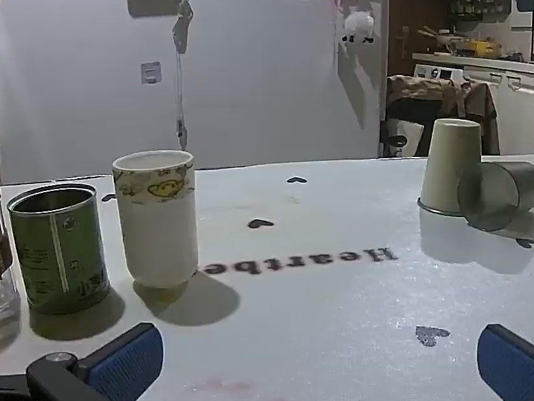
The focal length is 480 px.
Should a rope on the white printed cup be pulled leftwards to centre it in the frame? Return JSON.
=> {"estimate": "no"}
After exchanging the two side halves of this picture, would the left half contain the white printed cup? Return JSON.
=> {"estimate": "no"}
